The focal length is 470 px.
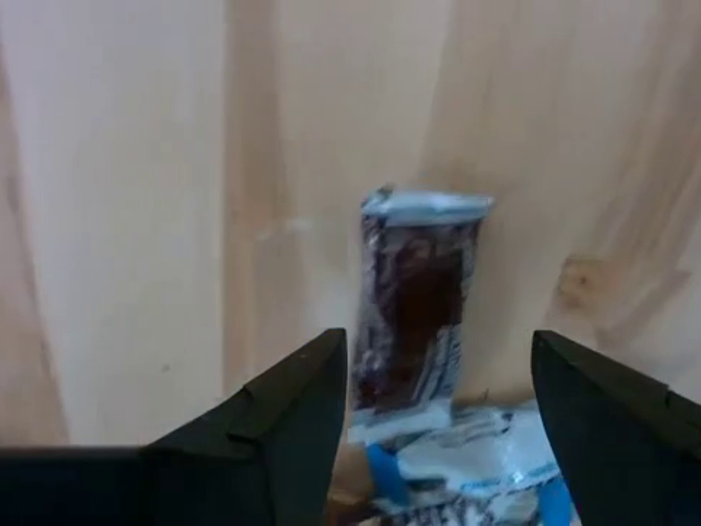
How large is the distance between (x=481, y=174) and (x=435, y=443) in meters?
0.079

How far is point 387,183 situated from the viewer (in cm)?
11.4

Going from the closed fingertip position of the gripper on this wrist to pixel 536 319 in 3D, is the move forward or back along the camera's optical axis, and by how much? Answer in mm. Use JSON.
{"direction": "forward", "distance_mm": 24}

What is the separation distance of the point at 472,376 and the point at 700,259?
0.239 feet

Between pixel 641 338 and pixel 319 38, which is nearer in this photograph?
pixel 319 38

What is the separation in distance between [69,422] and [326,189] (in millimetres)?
104

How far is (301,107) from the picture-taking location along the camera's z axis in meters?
0.107

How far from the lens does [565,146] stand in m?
0.110

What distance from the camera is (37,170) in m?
0.114

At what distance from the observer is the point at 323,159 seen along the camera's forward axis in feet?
0.368

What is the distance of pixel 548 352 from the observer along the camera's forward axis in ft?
0.304

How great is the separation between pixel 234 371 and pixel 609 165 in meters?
0.115

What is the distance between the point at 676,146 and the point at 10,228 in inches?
6.41

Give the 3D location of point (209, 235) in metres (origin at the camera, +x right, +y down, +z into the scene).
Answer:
(-0.034, -0.007, 0.120)

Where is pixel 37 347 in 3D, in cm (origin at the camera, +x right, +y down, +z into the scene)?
(-8.3, 2.2, 13.4)

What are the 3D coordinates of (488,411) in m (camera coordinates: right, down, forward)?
(0.042, 0.045, 0.141)

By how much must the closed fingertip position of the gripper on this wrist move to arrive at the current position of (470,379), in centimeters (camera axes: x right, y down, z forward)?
(1.5, 1.5, 3.2)

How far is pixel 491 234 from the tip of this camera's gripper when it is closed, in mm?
34

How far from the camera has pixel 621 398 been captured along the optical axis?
0.069 metres

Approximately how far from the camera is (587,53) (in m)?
0.101

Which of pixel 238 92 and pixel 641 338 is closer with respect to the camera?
pixel 238 92

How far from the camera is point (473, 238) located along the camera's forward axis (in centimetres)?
11.6

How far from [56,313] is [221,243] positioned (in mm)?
48

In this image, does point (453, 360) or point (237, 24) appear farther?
point (453, 360)

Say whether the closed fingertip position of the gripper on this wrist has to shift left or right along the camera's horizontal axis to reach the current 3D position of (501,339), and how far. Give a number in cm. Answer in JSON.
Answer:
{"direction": "right", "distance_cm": 2.3}
